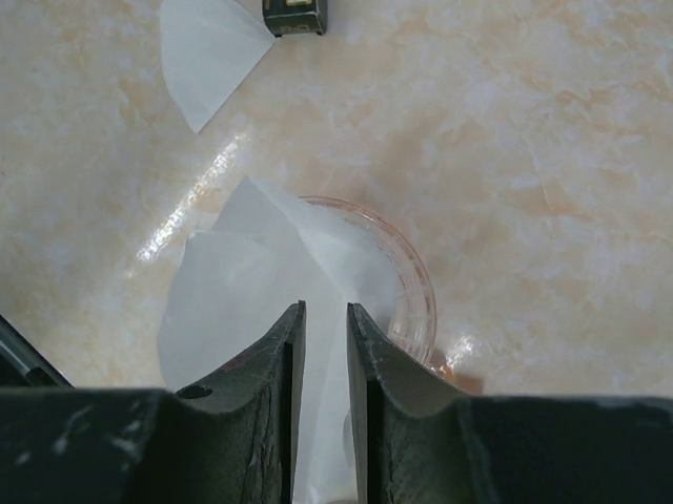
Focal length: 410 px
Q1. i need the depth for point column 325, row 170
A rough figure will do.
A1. 15 in

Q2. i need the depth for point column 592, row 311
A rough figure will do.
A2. 14 in

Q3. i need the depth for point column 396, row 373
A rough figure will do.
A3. 3 in

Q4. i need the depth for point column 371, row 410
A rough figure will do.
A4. 3 in

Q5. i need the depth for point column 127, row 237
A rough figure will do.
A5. 16 in

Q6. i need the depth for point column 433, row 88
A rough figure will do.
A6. 14 in

